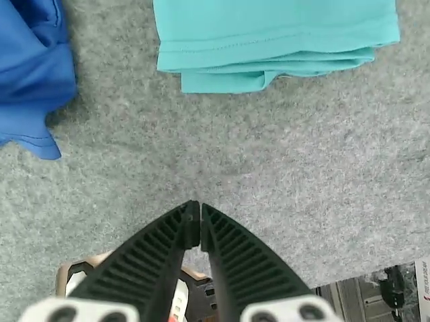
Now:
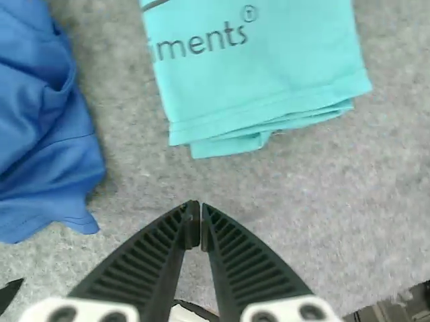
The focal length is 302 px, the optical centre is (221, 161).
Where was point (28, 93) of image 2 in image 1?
out of view
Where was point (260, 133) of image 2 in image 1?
[264, 73]
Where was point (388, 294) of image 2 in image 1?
[363, 271]
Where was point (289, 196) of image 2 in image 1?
[282, 155]
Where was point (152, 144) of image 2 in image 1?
[136, 69]
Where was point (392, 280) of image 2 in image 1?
[370, 259]
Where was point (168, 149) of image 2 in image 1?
[154, 78]
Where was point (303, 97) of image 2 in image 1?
[321, 36]
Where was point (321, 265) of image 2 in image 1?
[302, 233]
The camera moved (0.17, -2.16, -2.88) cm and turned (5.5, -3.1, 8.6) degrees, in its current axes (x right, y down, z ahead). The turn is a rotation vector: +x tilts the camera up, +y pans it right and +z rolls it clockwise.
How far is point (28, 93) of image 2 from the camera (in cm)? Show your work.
In image 1: out of view, so can't triangulate
Estimated depth ≈ 20.9 cm
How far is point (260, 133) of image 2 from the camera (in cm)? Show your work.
In image 1: (264, 73)
Lens distortion: small
Corrected for the turn = (264, 73) rotated by (-5.5, 3.1, -8.6) degrees = (268, 97)
Disparity in y = 97 - 133 = -36 px
Pixels from centre = 97 - 161 = -64 px
Depth = (focal length * move down - pixels from centre * move ahead) / disparity = (302 * (-2.16) - (-64) * (-2.88)) / (-36) = (-652.32 - 184.32) / (-36) = -836.64 / (-36) = 23.2 cm
